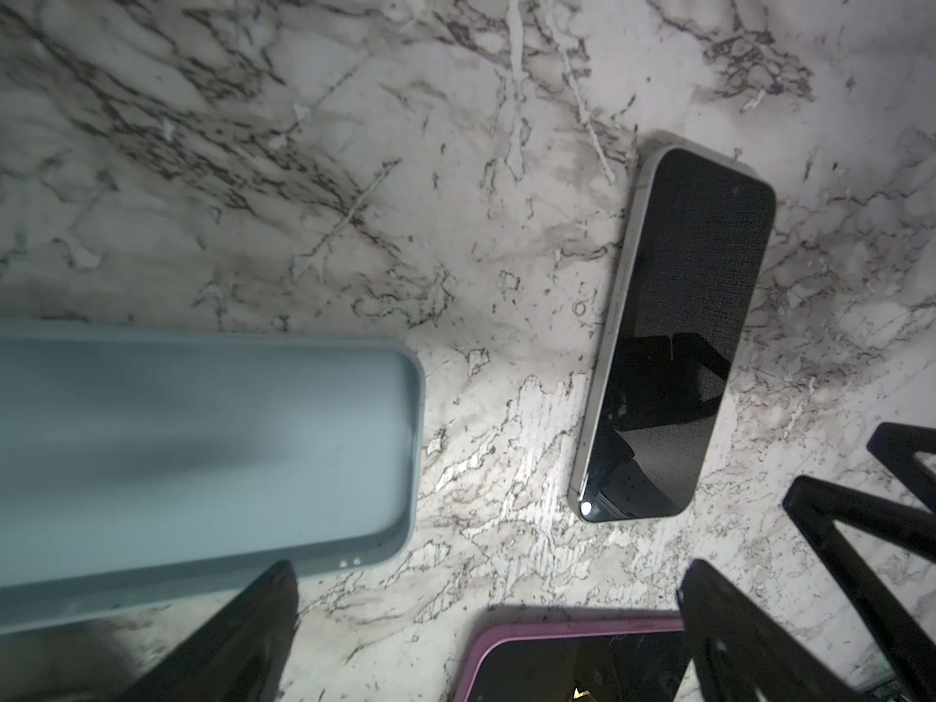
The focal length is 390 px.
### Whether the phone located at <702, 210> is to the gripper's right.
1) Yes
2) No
1

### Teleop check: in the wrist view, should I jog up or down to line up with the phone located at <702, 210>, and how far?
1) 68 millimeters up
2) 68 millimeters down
1

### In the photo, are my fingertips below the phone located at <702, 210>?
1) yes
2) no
1

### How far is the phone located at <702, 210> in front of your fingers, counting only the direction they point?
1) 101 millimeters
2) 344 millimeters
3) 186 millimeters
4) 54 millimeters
1

